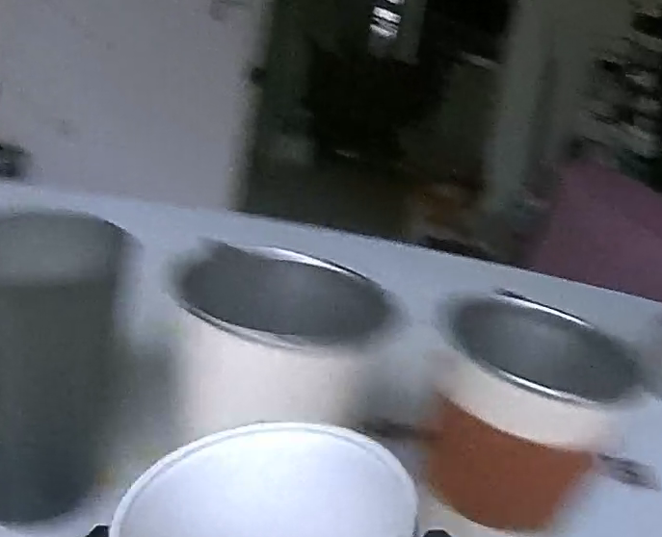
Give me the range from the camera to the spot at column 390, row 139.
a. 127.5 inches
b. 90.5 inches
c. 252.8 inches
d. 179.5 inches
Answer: d.
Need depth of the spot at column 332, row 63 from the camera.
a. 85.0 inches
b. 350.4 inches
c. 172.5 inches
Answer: c.
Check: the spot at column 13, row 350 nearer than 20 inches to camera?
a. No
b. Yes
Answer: b.
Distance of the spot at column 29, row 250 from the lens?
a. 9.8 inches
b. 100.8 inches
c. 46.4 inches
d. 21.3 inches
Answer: a.
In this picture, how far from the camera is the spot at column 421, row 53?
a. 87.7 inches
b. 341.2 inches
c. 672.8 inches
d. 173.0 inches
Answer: d.
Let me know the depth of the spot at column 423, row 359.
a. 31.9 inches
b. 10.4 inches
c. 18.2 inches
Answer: c.
